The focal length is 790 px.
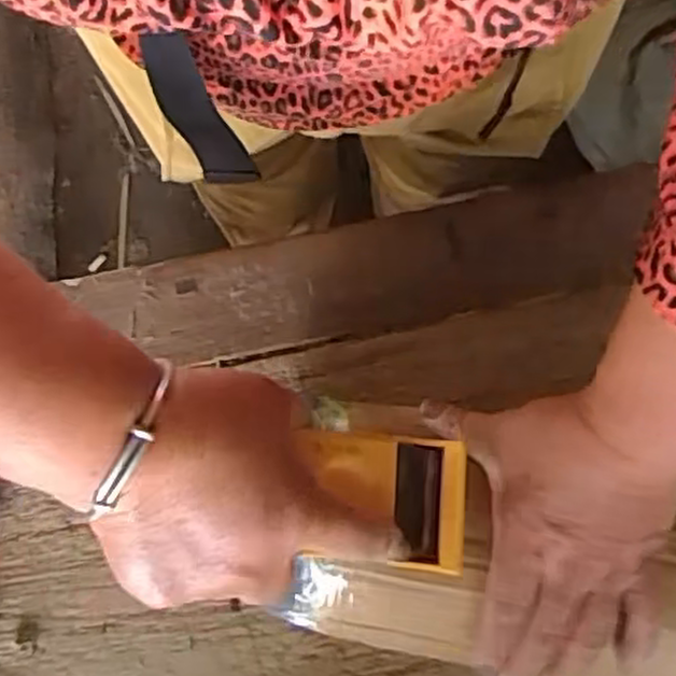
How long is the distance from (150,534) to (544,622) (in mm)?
221

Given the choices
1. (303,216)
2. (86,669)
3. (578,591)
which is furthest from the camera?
(303,216)

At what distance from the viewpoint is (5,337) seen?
0.855 ft

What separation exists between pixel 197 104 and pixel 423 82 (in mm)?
139

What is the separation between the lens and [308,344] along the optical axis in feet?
1.96

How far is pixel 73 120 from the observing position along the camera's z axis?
4.372 feet

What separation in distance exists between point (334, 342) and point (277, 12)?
378 mm

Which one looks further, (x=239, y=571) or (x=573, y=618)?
(x=573, y=618)

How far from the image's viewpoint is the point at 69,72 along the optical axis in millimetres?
1366

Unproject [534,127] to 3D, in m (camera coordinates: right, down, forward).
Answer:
(0.141, -0.155, 0.584)

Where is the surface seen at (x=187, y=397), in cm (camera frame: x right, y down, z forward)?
(-5.8, 2.2, 30.2)

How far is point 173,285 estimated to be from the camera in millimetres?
594

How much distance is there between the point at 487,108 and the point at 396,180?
129mm

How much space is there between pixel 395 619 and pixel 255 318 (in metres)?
0.24

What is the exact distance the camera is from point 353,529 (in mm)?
333

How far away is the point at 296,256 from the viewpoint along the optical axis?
609mm

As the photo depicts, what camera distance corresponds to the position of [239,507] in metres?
0.30

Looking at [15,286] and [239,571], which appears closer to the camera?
[15,286]

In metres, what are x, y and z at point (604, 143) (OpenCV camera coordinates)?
(0.374, -0.279, 1.151)

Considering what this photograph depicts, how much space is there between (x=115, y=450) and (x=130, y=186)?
110.6 cm

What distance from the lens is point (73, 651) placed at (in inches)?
21.03

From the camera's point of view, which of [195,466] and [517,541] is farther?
[517,541]

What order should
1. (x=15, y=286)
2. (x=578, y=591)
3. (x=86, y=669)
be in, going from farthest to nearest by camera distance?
(x=86, y=669) → (x=578, y=591) → (x=15, y=286)
